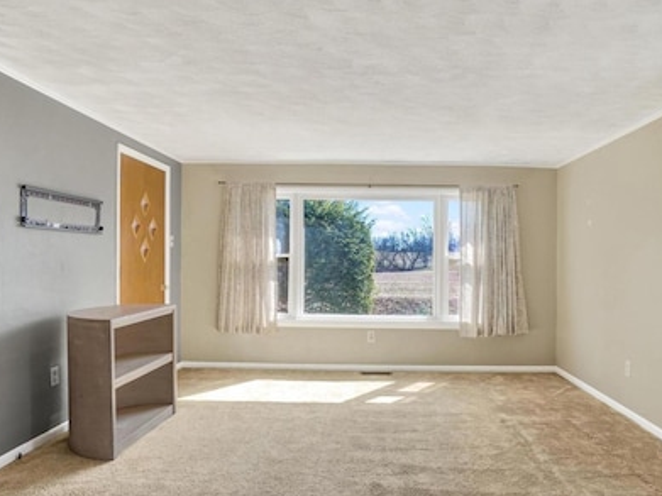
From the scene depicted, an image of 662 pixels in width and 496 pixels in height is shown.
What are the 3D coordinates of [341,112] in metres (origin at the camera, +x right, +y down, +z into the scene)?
(0.09, -0.97, 3.53)

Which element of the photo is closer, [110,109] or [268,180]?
[110,109]

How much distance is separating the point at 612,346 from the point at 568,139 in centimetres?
183

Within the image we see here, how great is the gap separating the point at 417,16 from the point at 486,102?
123cm

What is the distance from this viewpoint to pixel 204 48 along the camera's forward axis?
2.58m

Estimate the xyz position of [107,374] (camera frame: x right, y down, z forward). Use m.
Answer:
(-1.32, 0.77, 2.96)

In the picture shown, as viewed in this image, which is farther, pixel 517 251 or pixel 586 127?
pixel 517 251

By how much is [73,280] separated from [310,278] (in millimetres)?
2516

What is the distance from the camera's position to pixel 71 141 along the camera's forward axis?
11.9 feet

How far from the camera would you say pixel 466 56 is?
97.7 inches

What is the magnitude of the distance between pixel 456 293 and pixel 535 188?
1.47 m

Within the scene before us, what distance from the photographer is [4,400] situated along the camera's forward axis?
115 inches

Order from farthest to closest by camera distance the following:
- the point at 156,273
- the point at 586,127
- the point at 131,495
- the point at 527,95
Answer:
the point at 156,273 > the point at 586,127 > the point at 527,95 > the point at 131,495

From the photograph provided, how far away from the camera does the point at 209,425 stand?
354cm

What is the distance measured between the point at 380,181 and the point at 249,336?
226 centimetres

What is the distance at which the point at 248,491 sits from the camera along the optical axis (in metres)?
2.48

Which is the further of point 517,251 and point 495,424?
point 517,251

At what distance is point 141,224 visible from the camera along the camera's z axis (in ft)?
15.2

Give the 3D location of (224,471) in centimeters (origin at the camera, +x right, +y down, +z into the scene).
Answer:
(-61, 130, 275)

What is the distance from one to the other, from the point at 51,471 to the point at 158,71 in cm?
236

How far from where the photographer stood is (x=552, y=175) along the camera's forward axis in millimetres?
5142

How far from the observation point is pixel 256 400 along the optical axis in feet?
13.7

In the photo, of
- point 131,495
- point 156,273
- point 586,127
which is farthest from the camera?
point 156,273
